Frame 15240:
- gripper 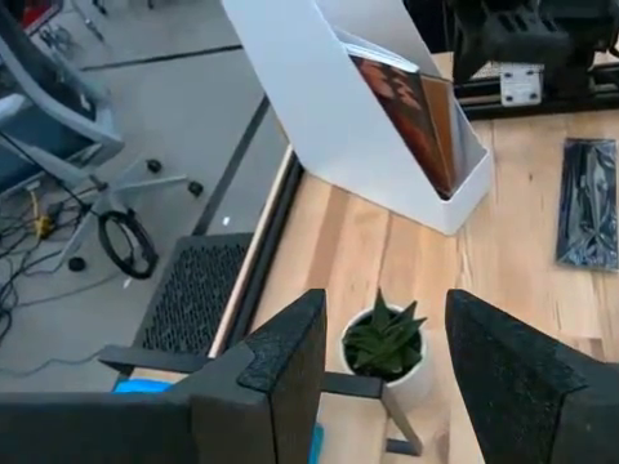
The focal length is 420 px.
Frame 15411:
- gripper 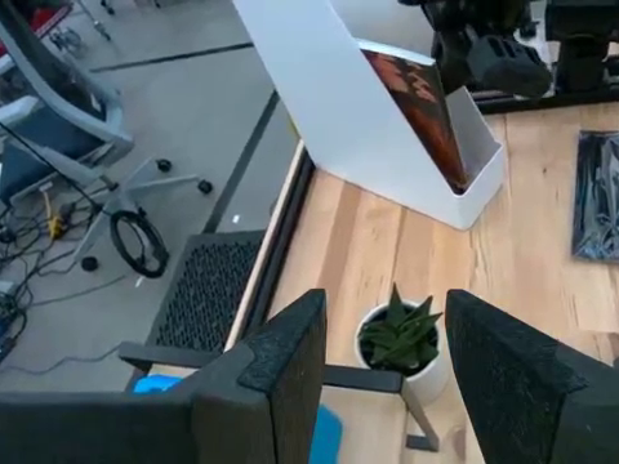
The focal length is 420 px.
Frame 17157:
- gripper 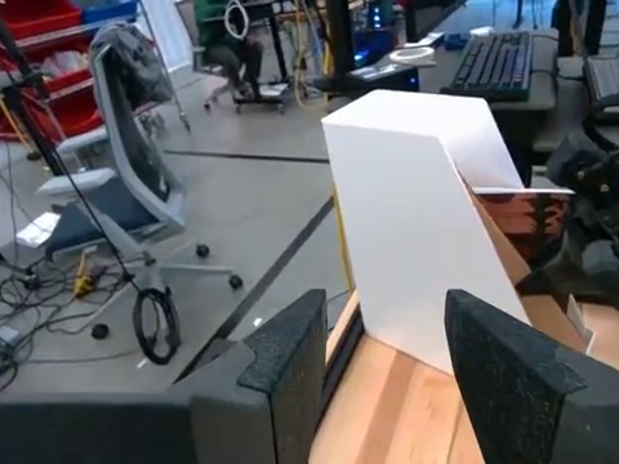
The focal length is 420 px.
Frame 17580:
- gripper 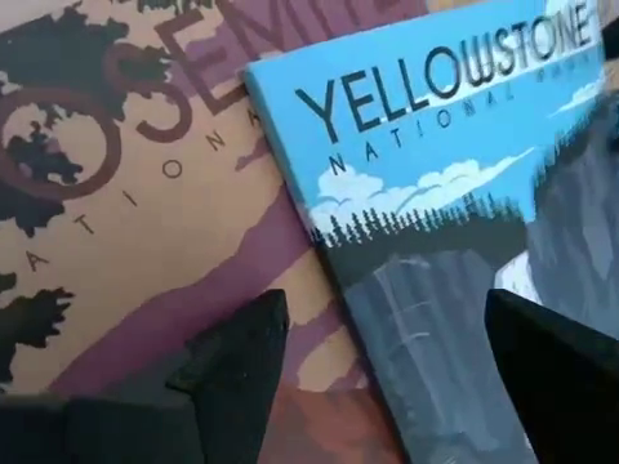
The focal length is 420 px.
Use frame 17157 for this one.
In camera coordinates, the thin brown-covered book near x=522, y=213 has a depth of 34.7 centimetres.
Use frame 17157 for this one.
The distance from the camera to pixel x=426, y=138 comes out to 34.1 centimetres.
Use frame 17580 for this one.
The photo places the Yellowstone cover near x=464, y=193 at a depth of 13.1 centimetres.
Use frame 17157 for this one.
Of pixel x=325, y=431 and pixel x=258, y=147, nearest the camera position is pixel x=325, y=431.
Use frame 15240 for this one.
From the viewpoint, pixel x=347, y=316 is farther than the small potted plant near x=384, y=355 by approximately 12.7 centimetres.
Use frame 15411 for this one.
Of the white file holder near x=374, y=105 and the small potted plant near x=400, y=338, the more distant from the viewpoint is the white file holder.
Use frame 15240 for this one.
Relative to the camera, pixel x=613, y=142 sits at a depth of 46.9 centimetres.
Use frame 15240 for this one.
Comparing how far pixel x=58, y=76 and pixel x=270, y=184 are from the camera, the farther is pixel x=270, y=184.
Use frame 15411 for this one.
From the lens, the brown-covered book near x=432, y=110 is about 37.4 centimetres away.
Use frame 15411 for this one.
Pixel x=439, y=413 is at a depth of 36.6 centimetres.
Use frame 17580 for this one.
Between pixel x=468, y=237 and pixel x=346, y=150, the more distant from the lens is pixel x=468, y=237.
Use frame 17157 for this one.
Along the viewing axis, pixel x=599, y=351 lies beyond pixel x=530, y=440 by 39.4 centimetres.
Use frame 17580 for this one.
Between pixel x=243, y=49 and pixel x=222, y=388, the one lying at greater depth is pixel x=243, y=49.
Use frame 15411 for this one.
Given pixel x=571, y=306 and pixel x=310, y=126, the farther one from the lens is pixel x=310, y=126.
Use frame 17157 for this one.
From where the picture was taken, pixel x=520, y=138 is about 76.2 centimetres away.
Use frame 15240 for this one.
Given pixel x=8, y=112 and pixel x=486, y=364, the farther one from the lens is pixel x=8, y=112.
